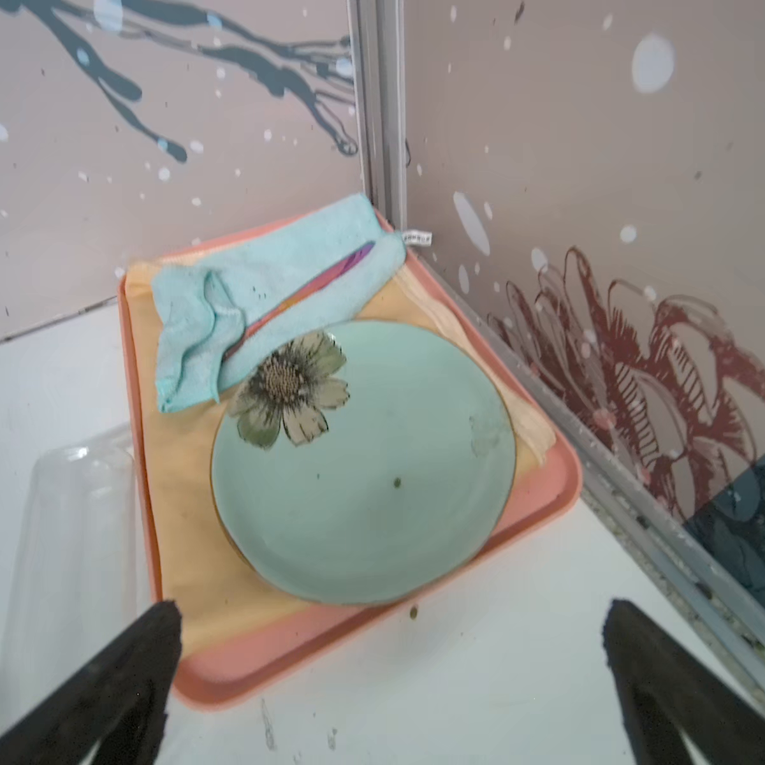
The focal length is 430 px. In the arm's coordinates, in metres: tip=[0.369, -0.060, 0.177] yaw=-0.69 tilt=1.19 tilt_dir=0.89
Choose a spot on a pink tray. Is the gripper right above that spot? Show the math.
Pink tray: at (218, 676)
Going straight down, the gripper lands at: (397, 713)
Offset right in the image ≈ -0.094 m
Offset up in the image ≈ 0.013 m
Image right, in the arm's axes = (cos(yaw), sin(yaw)) = (cos(-0.69), sin(-0.69)) = (0.771, -0.637)
Image up, in the arm's axes = (-sin(yaw), cos(yaw)) = (0.637, 0.771)
Move = offset right · image right + offset up · image up = -0.094 · (0.771, -0.637) + 0.013 · (0.637, 0.771) = (-0.064, 0.070) m
Target = tip + move = (0.369, -0.060) + (-0.064, 0.070) = (0.305, 0.010) m
Distance to move = √((-0.064)² + 0.070²) = 0.095 m
Lined up (within 0.02 m)? 0.095 ≥ 0.02, so no
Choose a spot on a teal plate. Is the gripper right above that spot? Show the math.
Teal plate: at (363, 450)
Going straight down, the gripper lands at: (397, 713)
Offset right in the image ≈ -0.023 m
Offset up in the image ≈ 0.135 m
Image right, in the arm's axes = (cos(yaw), sin(yaw)) = (cos(-0.69), sin(-0.69)) = (0.771, -0.637)
Image up, in the arm's axes = (-sin(yaw), cos(yaw)) = (0.637, 0.771)
Move = offset right · image right + offset up · image up = -0.023 · (0.771, -0.637) + 0.135 · (0.637, 0.771) = (0.068, 0.119) m
Target = tip + move = (0.369, -0.060) + (0.068, 0.119) = (0.437, 0.059) m
Distance to move = √(0.068² + 0.119²) = 0.137 m
Lined up (within 0.02 m)? 0.137 ≥ 0.02, so no
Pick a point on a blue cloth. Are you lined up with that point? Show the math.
Blue cloth: at (215, 296)
Going straight down, the gripper lands at: (397, 713)
Offset right in the image ≈ -0.160 m
Offset up in the image ≈ 0.272 m
Image right, in the arm's axes = (cos(yaw), sin(yaw)) = (cos(-0.69), sin(-0.69)) = (0.771, -0.637)
Image up, in the arm's axes = (-sin(yaw), cos(yaw)) = (0.637, 0.771)
Move = offset right · image right + offset up · image up = -0.160 · (0.771, -0.637) + 0.272 · (0.637, 0.771) = (0.050, 0.312) m
Target = tip + move = (0.369, -0.060) + (0.050, 0.312) = (0.419, 0.252) m
Distance to move = √(0.050² + 0.312²) = 0.316 m
Lined up (within 0.02 m)? 0.316 ≥ 0.02, so no
